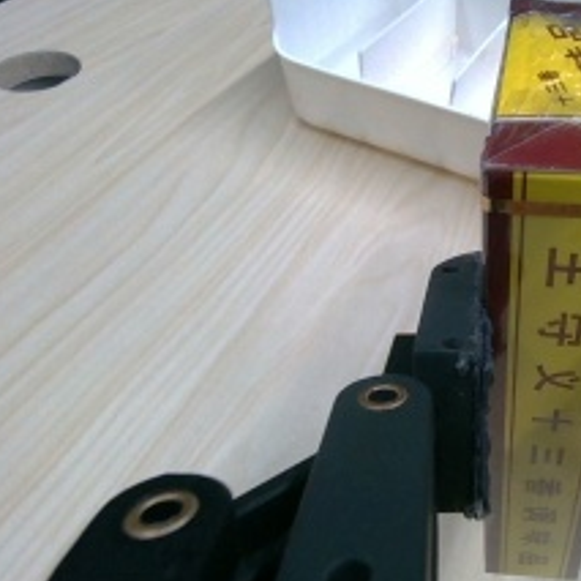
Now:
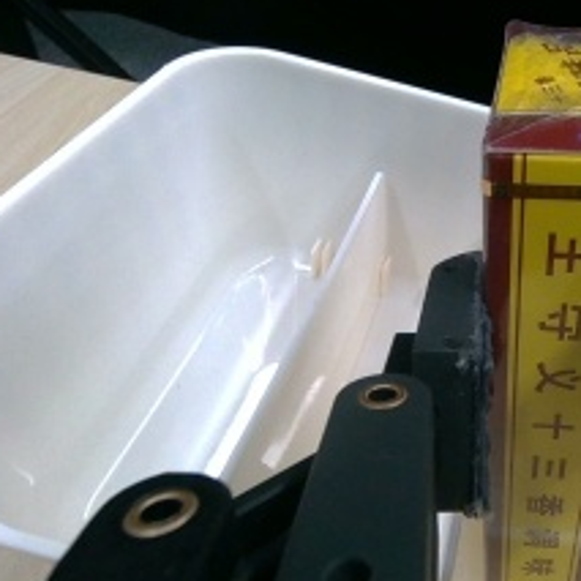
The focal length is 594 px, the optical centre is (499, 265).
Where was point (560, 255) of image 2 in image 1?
moved
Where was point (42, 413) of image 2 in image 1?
[297, 43]
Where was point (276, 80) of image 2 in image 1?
out of view
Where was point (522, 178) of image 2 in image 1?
moved
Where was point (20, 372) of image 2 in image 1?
[294, 17]
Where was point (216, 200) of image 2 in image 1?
out of view
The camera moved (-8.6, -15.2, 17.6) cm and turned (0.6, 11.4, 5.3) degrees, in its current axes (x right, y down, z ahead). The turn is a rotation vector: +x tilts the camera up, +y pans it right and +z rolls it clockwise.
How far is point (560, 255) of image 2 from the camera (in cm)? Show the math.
Same point in image 1: it moved, so can't triangulate
Estimated depth ≈ 8.1 cm
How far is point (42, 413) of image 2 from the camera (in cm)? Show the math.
Same point in image 1: (297, 43)
Lens distortion: too large to triangulate
Estimated depth ≈ 14.7 cm
